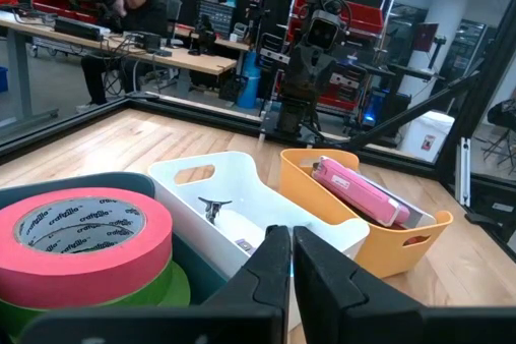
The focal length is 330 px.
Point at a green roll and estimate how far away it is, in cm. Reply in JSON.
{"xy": [12, 316], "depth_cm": 19.0}
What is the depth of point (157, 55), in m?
2.008
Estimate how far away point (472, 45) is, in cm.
398.0
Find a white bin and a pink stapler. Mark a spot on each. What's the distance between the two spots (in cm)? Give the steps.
White bin: at (234, 184), depth ≈ 41.8 cm
Pink stapler: at (339, 179), depth ≈ 43.9 cm
Offset in the image plane ≈ 13.9 cm
Depth offset = 43.9 − 41.8 = 2.1 cm
Straight-line distance = √(offset in the image plane² + depth offset²) = √(13.9² + 2.1²) = 14.1 cm
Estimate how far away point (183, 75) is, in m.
2.939
